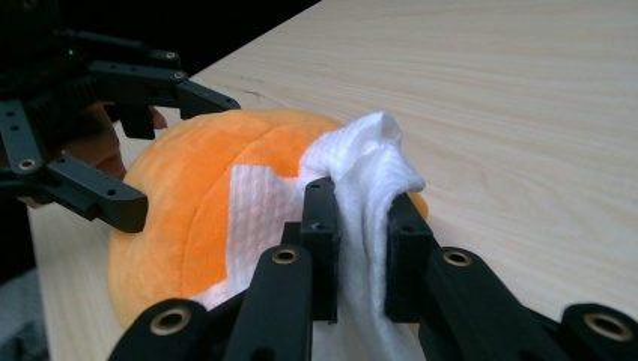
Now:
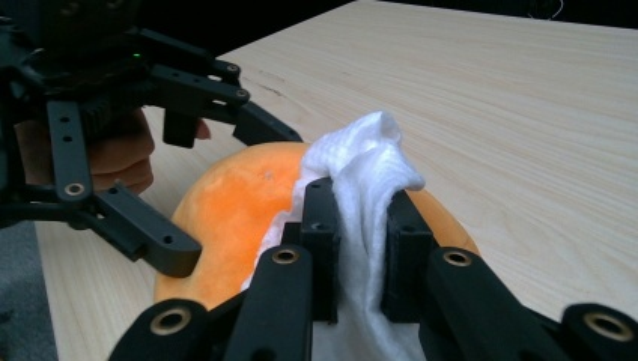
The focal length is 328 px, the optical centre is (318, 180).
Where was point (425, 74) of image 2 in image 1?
[399, 51]
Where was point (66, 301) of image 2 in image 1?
[59, 319]
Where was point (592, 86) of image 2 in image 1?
[571, 32]
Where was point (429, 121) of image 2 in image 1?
[404, 94]
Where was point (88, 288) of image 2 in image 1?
[78, 303]
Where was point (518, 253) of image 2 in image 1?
[496, 210]
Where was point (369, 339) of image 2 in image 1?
moved
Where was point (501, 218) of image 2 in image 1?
[478, 178]
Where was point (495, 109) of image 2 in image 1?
[471, 71]
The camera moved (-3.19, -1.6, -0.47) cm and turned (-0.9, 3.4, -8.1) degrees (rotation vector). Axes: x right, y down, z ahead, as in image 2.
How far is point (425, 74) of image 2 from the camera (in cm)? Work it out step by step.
In image 1: (399, 51)
Lens distortion: small
With the camera's turn undone = (399, 51) rotated by (0.9, -3.4, 8.1) degrees = (397, 58)
Shift in x = 397 − 425 = -28 px
Pixels from centre = 397 − 318 = 79 px
Depth = (focal length × move right − pixels from centre × move ahead) ÷ shift = (328 × (-3.19) − 79 × (-0.47)) ÷ (-28) = (-1046.32 − (-37.13)) ÷ (-28) = -1009.19 ÷ (-28) = 36.0 cm
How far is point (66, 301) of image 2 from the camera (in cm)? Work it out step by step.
In image 1: (59, 319)
Lens distortion: small
With the camera's turn undone = (59, 319) rotated by (0.9, -3.4, 8.1) degrees = (10, 279)
Shift in x = 10 − 66 = -56 px
Pixels from centre = 10 − 318 = -308 px
Depth = (focal length × move right − pixels from centre × move ahead) ÷ shift = (328 × (-3.19) − (-308) × (-0.47)) ÷ (-56) = (-1046.32 − 144.76) ÷ (-56) = -1191.08 ÷ (-56) = 21.3 cm
